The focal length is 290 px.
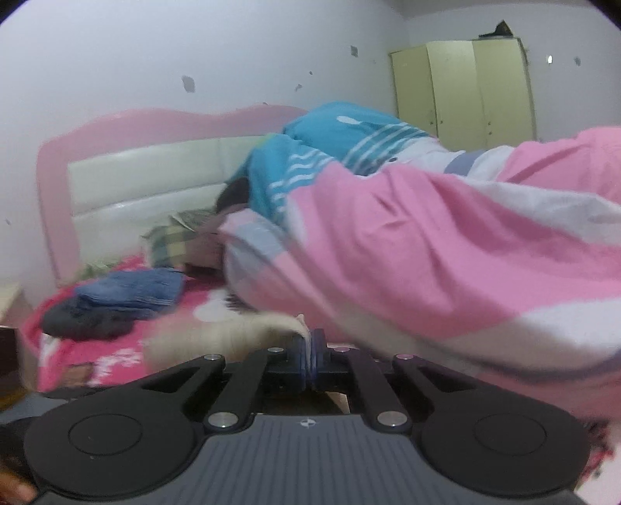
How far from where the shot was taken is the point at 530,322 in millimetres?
191

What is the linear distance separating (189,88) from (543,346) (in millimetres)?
1393

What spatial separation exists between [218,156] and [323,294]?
3.257 ft

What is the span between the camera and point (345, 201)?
0.368 meters

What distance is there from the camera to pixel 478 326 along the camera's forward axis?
0.736 feet

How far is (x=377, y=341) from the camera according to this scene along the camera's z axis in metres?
0.320

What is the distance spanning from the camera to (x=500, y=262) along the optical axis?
0.266m

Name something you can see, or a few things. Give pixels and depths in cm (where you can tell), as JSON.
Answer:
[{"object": "beige garment", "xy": [233, 331]}, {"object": "yellow-green wardrobe", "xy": [466, 90], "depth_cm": 150.8}, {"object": "blue blanket", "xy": [330, 133], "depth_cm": 61.9}, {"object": "headboard", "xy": [156, 183], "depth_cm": 97.2}]

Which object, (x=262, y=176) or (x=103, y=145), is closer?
(x=262, y=176)

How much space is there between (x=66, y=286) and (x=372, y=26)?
255.5cm

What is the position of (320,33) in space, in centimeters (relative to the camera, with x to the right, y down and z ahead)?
(7.1, -146.8, 143.1)

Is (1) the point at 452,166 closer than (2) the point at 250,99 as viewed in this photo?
Yes

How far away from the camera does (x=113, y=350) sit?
1.493 ft

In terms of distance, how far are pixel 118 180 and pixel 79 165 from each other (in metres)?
0.176

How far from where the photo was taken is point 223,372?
87mm

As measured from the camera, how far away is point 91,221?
0.822 metres

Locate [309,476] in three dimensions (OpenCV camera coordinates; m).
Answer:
(0.000, 0.038, 0.044)

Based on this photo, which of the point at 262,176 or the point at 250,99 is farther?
the point at 250,99
